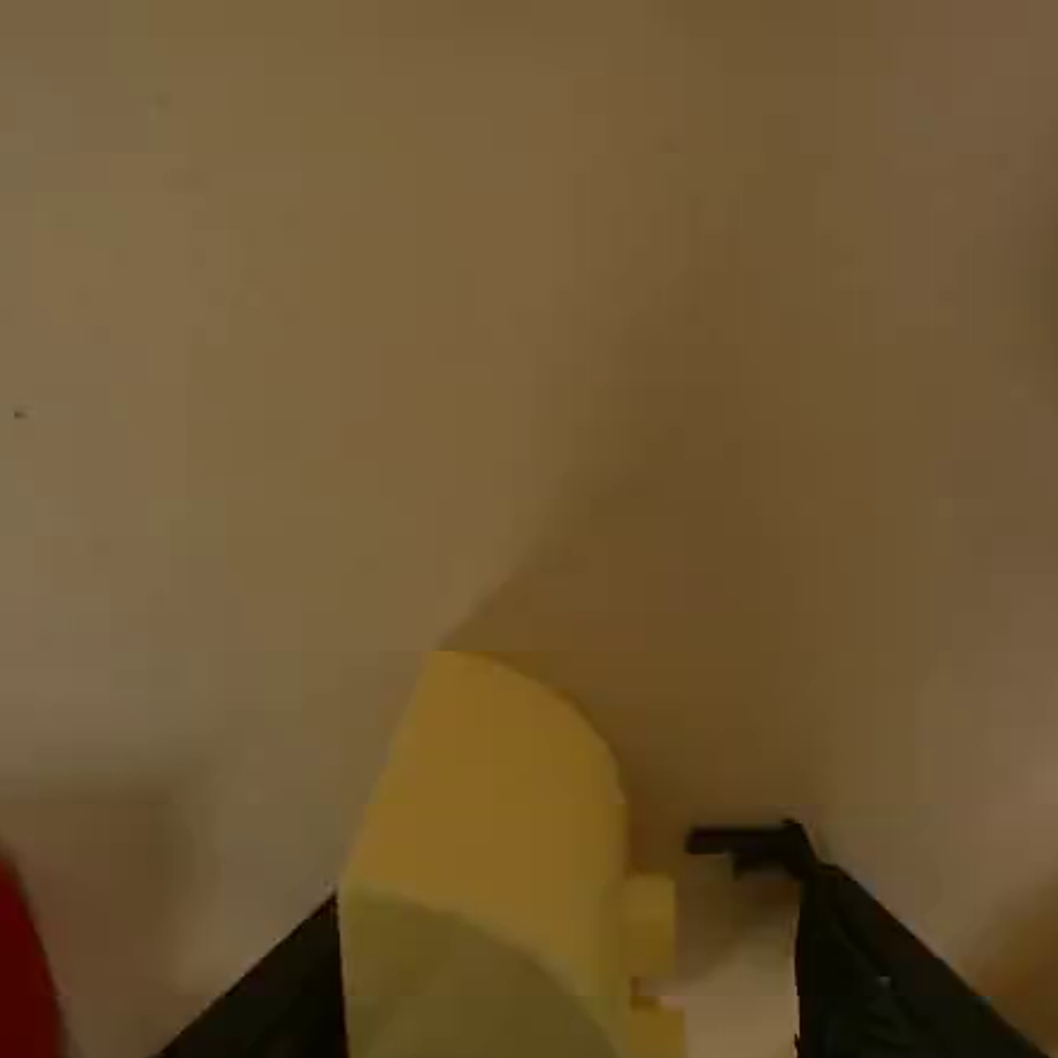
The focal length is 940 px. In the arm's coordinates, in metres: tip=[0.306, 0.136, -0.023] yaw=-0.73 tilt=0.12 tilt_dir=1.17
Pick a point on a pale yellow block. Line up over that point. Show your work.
Pale yellow block: at (487, 898)
Spot straight below the gripper: (595, 905)
Gap right in the image ≈ -0.006 m
Gap up in the image ≈ 0.024 m
Image right, in the arm's axes = (cos(yaw), sin(yaw)) = (cos(-0.73), sin(-0.73)) = (0.745, -0.667)
Image up, in the arm's axes = (-sin(yaw), cos(yaw)) = (0.667, 0.745)
Move = gap right × image right + gap up × image up = -0.006 × (0.745, -0.667) + 0.024 × (0.667, 0.745) = (0.012, 0.022) m
Target = tip + move = (0.306, 0.136) + (0.012, 0.022) = (0.318, 0.158) m
Length of the move = √(0.012² + 0.022²) = 0.025 m
Lined up to begin with (within 0.02 m)? 0.025 ≥ 0.02, so no
